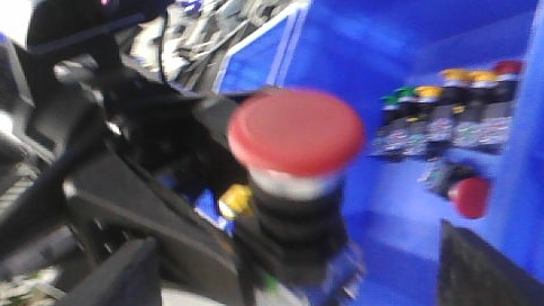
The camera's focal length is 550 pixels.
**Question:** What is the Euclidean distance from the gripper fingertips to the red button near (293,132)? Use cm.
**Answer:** 4.2 centimetres

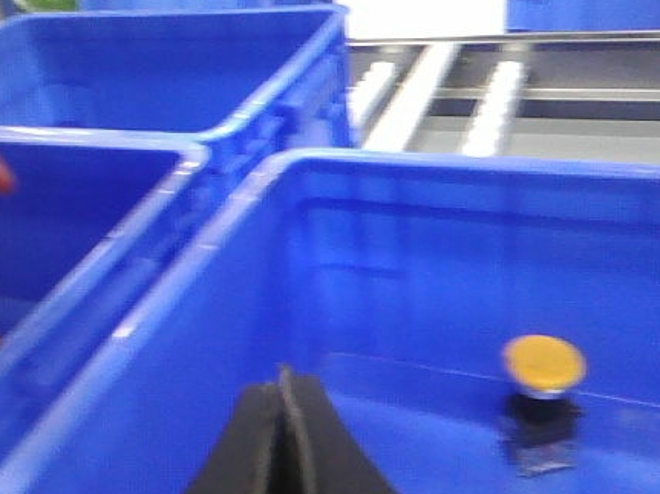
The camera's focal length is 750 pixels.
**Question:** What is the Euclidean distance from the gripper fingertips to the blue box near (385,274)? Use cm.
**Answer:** 36.3 centimetres

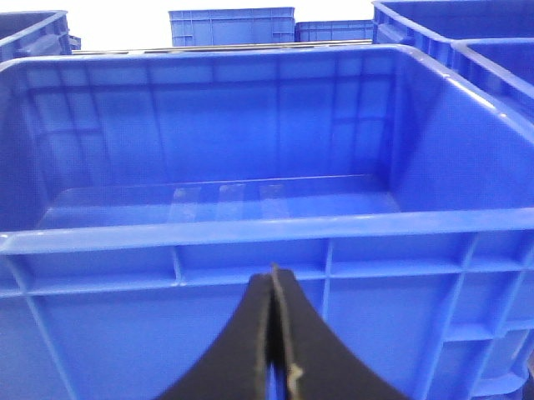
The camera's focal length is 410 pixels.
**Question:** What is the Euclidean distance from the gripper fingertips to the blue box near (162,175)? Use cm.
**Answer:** 39.9 centimetres

